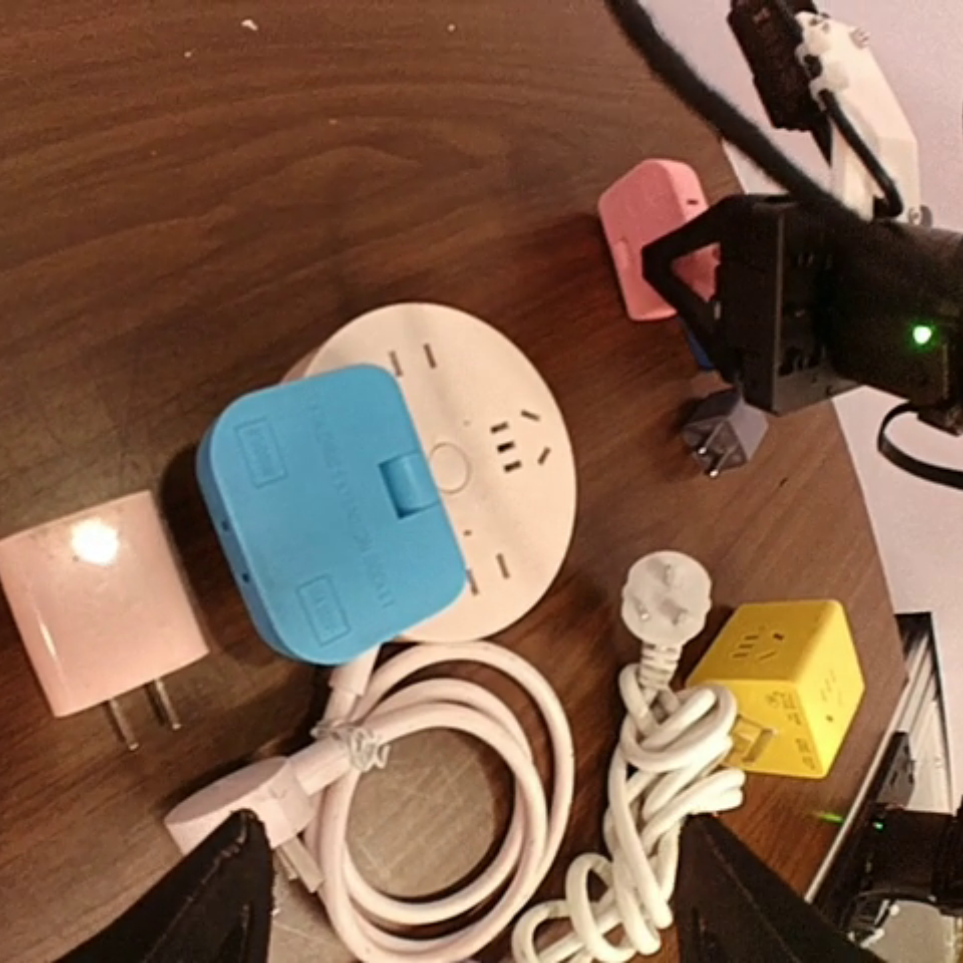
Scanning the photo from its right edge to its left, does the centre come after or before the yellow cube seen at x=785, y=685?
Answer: After
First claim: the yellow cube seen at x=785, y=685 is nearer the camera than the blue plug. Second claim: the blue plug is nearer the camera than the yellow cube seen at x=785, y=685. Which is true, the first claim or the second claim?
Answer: The second claim
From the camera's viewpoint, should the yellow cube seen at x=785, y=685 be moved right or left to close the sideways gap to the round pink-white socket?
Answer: Left
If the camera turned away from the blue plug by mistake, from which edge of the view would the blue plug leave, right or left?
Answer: Left
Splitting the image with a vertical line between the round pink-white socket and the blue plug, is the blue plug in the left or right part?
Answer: Left
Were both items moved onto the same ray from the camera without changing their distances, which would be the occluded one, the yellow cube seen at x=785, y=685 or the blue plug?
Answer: The yellow cube
